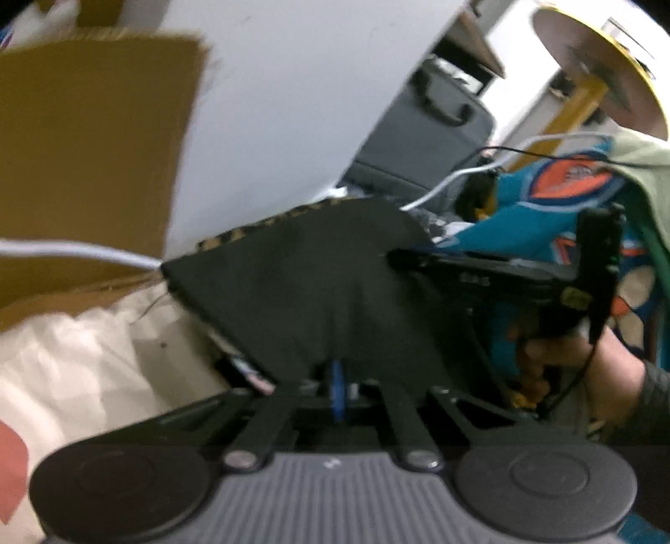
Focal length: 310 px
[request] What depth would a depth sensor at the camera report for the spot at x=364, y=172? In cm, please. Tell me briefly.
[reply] Roughly 59 centimetres from the viewpoint.
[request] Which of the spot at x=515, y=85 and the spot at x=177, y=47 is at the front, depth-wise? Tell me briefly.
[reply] The spot at x=177, y=47, by the look of it.
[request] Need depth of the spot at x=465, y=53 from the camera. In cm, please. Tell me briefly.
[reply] That's 43 centimetres.
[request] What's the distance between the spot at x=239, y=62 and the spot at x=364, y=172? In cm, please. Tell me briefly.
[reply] It's about 45 centimetres.
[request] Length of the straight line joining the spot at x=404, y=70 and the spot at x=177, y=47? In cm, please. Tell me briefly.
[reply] Roughly 21 centimetres in a straight line.
